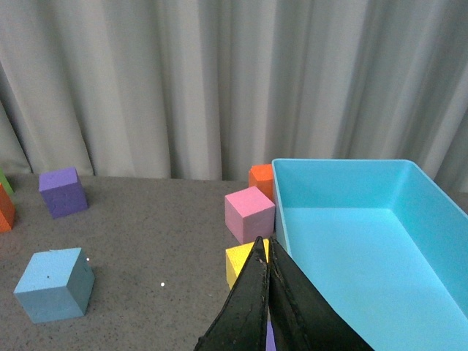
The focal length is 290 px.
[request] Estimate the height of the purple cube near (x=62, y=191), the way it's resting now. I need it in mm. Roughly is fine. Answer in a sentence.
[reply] Its top is 66 millimeters up.
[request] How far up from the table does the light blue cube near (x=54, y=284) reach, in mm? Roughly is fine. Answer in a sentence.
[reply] Its top is 65 millimeters up.
